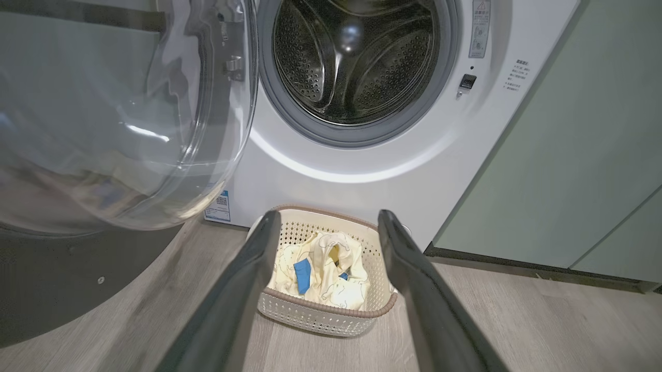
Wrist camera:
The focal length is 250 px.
Operator: depth from camera for the steel drum at column 357, row 56
[m]
Robot: roughly 0.431 meters
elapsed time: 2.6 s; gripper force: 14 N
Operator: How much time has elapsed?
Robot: The elapsed time is 2.6 s.
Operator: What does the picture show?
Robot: It shows a gripper near a basket of clothes in front of an open washing machine.
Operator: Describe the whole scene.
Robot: A white front-loading washing machine stands with its clear round door open to the left. A beige basket holding pale clothes with blue and mustard patches sits on the wood-look floor in front of it. Two dark gripper fingers reach in from the bottom, and pale green panels are on the right.
